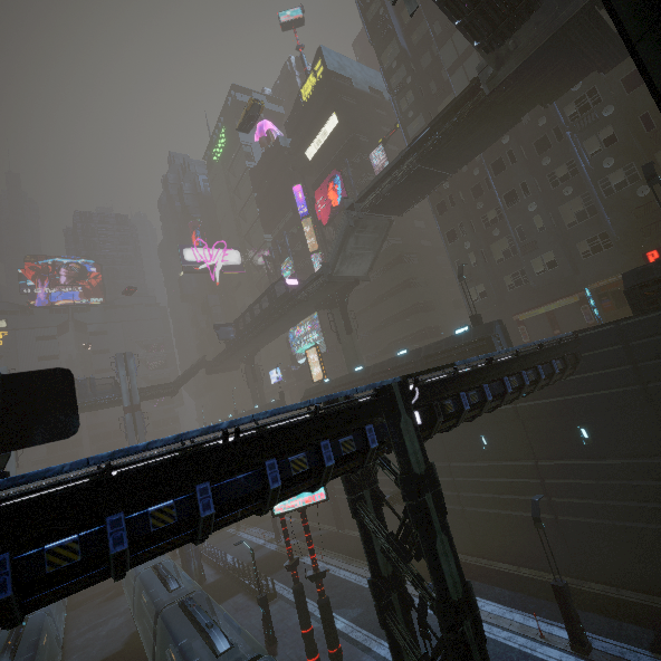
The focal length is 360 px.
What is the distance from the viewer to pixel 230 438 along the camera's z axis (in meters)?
10.1

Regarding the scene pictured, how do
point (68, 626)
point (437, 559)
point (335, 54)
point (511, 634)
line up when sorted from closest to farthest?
point (437, 559) < point (511, 634) < point (68, 626) < point (335, 54)

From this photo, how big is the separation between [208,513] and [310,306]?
118 feet

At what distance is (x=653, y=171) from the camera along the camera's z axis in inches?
649

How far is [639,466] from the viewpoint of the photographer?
15.7 meters

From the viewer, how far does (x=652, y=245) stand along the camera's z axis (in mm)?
22805

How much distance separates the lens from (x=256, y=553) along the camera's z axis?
35.1 metres

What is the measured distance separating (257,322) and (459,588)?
4140 centimetres

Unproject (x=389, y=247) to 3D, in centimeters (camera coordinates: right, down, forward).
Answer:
(673, -957, 4079)

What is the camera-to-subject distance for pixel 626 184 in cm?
2269

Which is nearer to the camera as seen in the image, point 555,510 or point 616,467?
point 616,467

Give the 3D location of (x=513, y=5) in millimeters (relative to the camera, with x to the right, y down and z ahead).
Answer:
(7910, -14113, 15199)

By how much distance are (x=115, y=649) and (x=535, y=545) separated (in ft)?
100.0

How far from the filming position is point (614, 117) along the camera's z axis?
22.7 meters

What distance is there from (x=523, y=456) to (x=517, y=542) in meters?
5.38

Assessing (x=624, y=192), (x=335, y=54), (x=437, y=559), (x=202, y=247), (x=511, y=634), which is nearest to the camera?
(x=437, y=559)

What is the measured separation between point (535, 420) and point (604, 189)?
657 inches

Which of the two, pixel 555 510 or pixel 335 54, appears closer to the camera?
pixel 555 510

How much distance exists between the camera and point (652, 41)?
185 inches

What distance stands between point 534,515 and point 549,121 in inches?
1101

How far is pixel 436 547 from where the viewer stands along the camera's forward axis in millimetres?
8858

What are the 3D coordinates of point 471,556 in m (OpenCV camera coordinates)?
(9.26, 14.81, 23.40)
